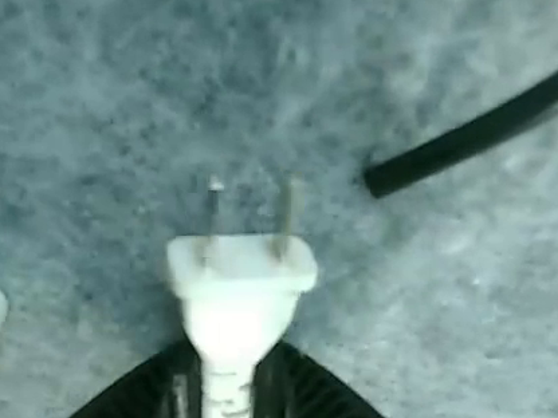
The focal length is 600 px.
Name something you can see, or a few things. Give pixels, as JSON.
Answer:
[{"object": "two-prong plug", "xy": [240, 283]}]

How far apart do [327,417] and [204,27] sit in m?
0.065

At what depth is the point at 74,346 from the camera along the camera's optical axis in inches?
4.39

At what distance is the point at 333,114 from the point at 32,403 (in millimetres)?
81

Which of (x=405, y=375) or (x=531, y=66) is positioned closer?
(x=531, y=66)

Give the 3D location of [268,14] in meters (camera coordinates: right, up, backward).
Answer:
(-0.002, 0.029, -0.092)

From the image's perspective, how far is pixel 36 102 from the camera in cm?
9.6

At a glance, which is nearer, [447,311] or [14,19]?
[14,19]

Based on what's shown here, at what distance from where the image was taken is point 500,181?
10.4 centimetres

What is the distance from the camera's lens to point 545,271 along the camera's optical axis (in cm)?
11.0

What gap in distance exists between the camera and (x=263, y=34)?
0.307ft

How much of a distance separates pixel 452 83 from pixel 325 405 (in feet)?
0.185

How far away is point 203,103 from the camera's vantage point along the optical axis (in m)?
0.097

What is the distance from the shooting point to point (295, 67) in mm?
96

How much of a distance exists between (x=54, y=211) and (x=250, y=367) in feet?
0.148

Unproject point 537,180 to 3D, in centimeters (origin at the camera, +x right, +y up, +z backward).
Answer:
(4.3, 0.5, -10.4)

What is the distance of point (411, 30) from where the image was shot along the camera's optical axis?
0.093 metres

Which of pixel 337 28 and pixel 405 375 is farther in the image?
pixel 405 375
